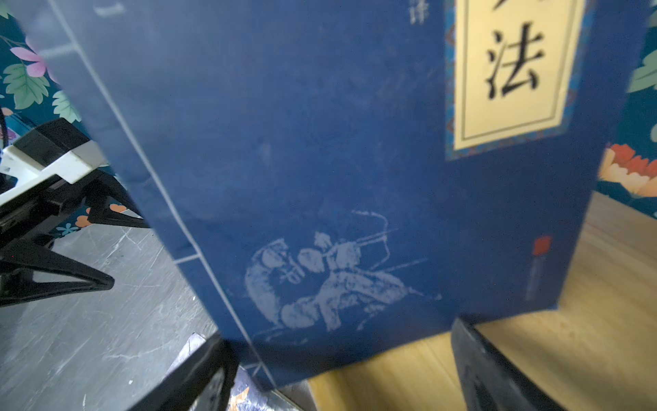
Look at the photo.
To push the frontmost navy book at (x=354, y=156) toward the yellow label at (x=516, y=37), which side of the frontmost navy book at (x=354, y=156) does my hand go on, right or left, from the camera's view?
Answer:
left
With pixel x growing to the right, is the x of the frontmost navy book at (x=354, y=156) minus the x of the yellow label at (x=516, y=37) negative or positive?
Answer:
negative
